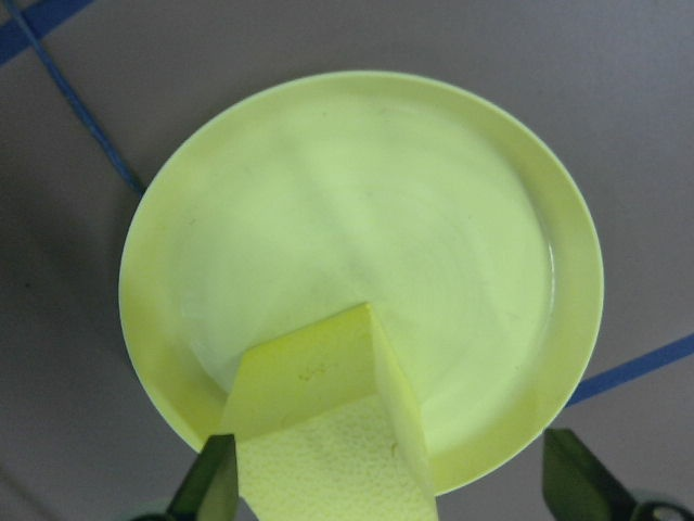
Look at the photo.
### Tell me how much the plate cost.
I can't tell what the plate cost from a photo.

### Is it the yellow block @ (325, 434) or the point at (478, 177) that's farther from the camera?
The point at (478, 177) sits farther back.

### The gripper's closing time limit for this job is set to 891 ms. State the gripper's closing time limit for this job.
The gripper's closing time limit is 891 ms.

### Can you tell how far the point at (29, 73) is from the camera, in mm?
The camera is 194 millimetres from the point at (29, 73).

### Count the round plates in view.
There is one round plate.

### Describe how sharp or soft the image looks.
The image looks somewhat soft and hazy, without much crisp detail.

### Depth reading at the point at (508, 197), in mm?
About 209 millimetres.

### Quick one: depth of the yellow plate @ (434, 217), in mm?
About 213 millimetres from the camera.

